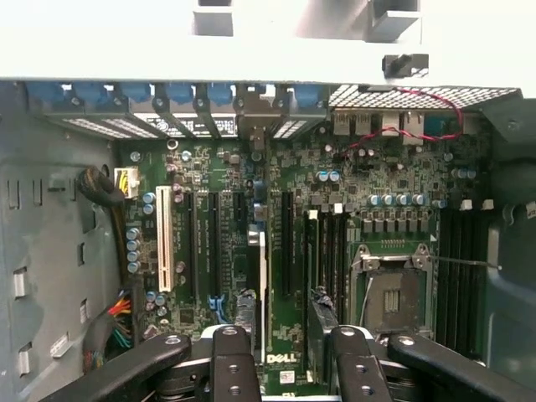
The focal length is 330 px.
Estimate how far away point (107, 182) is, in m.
0.235
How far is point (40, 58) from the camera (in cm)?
12.2
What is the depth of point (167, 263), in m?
0.267
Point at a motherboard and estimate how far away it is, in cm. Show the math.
Location: (291, 194)
Edge pixels: (132, 275), (437, 250)
Apparent span = √((437 - 132)² + (275 - 250)²) = 306 px
True span ≈ 26.9 cm
Distance = focal length · true span / apparent span = 330 · 26.9 / 306 = 29.0 cm
